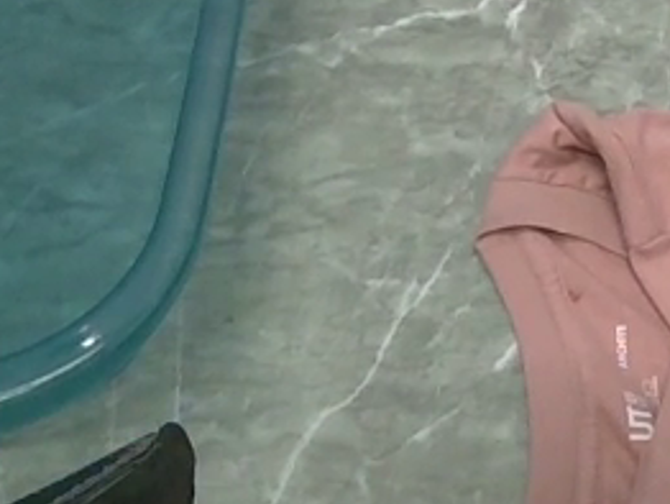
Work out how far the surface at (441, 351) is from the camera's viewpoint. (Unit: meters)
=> Around 0.394 metres.
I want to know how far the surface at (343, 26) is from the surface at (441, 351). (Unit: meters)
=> About 0.168 metres.
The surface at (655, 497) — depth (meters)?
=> 0.352 metres or so.
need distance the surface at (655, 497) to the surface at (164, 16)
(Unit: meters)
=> They're about 0.299 metres apart.
